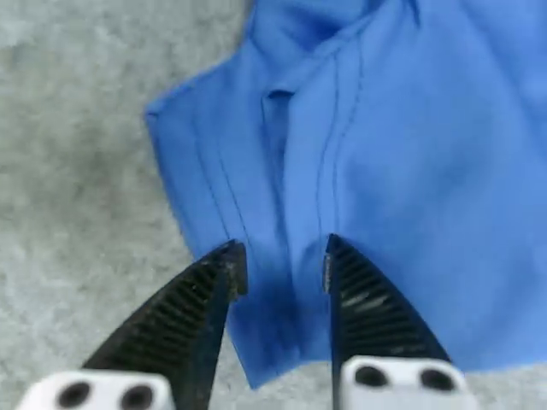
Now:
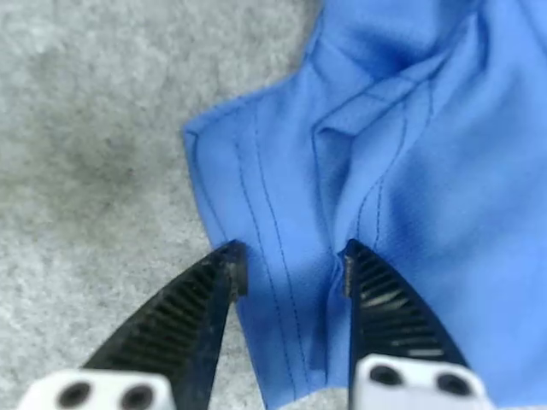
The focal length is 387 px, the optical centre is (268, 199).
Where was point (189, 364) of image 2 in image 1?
on the gripper
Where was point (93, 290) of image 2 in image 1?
[74, 276]
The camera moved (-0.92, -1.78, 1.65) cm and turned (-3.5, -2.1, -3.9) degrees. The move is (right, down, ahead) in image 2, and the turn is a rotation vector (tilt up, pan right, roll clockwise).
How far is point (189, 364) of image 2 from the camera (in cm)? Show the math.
Match in image 1: it moves with the camera, so can't triangulate
Depth by eye ≈ 8.5 cm
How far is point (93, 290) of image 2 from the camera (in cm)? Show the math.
Match in image 1: (74, 276)
Lens distortion: small
With the camera's turn undone = (74, 276) rotated by (3.5, 2.1, 3.9) degrees = (89, 238)
Disparity in y = 238 - 290 = -52 px
Pixels from centre = 238 - 199 = 39 px
Depth = (focal length · move down - pixels from centre · move ahead) / disparity = (387 · (-1.78) - 39 · 1.65) / (-52) = (-688.86 - 64.35) / (-52) = -753.21 / (-52) = 14.5 cm
